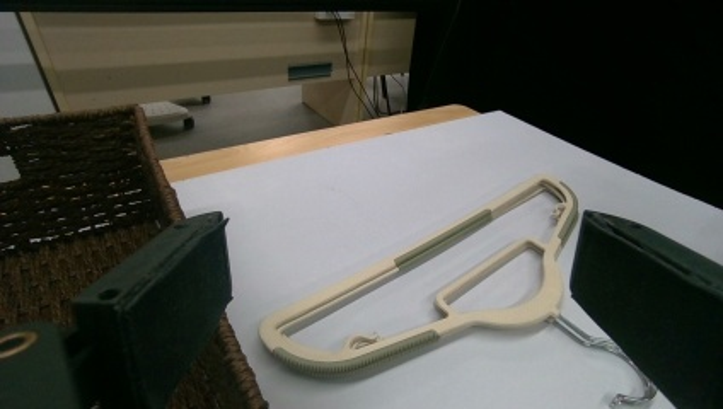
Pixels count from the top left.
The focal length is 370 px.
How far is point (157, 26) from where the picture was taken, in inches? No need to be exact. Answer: Roughly 48 inches.
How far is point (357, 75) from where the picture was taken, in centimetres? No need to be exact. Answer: Roughly 173 centimetres.
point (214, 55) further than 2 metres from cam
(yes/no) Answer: No.
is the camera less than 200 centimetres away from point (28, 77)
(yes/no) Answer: Yes.
